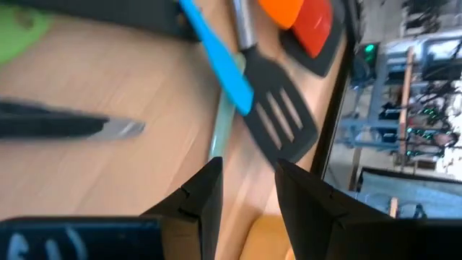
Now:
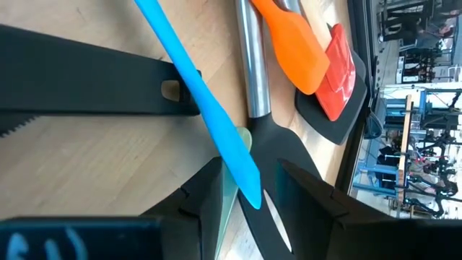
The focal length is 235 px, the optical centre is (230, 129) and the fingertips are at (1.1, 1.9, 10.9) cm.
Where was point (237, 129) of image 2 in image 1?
[231, 56]
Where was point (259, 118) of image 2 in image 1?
[248, 49]
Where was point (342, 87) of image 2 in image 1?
[319, 24]
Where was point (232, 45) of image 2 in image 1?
out of view
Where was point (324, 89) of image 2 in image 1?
[302, 25]
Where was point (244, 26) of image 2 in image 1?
out of view
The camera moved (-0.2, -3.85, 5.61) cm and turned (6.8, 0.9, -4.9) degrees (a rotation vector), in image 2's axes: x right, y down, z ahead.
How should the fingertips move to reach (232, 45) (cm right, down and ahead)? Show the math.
Same point in image 1: out of view, so can't triangulate
Depth: about 14.8 cm
Right of the camera = (x - centre x) * depth / focal length = (232 - 230) * 14.8 / 235 = 0.1 cm
Down from the camera = (y - centre y) * depth / focal length = (45 - 129) * 14.8 / 235 = -5.3 cm
From the fingertips = (right, down, depth) - fingertips = (0.1, -5.3, 14.8) - (1.1, 1.9, 10.9) = (-1.0, -7.2, 3.9) cm
Would closing now pinch that exact spot? no
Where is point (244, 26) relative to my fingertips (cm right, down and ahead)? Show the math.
Same point in image 1: out of view, so can't triangulate
Depth: about 14.2 cm
Right of the camera = (x - centre x) * depth / focal length = (244 - 230) * 14.2 / 235 = 0.8 cm
Down from the camera = (y - centre y) * depth / focal length = (26 - 129) * 14.2 / 235 = -6.2 cm
From the fingertips = (right, down, depth) - fingertips = (0.8, -6.2, 14.2) - (1.1, 1.9, 10.9) = (-0.3, -8.1, 3.3) cm
Would closing now pinch that exact spot? no
